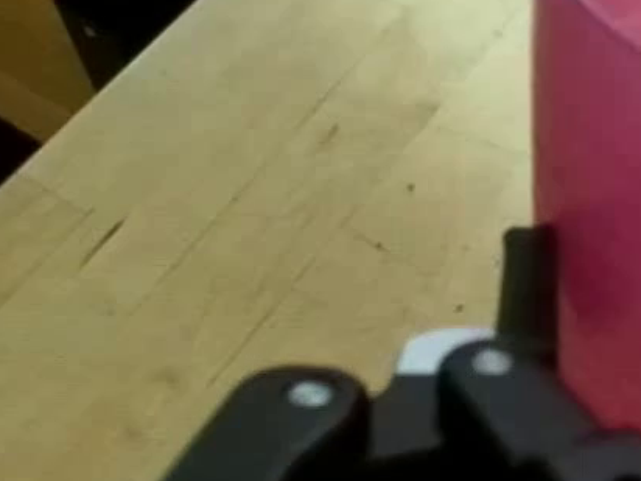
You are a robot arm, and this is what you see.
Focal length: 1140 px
the spot at pixel (182,209) camera distance ... 0.261 meters.
farther of the spot at pixel (215,234) and the spot at pixel (431,361) ... The spot at pixel (215,234).
the spot at pixel (475,189) observed depth ... 0.256 meters.
range the spot at pixel (431,361) to the spot at pixel (182,209) ... 0.135 meters.
camera-nearest of the spot at pixel (105,237) and the spot at pixel (624,139) ... The spot at pixel (624,139).
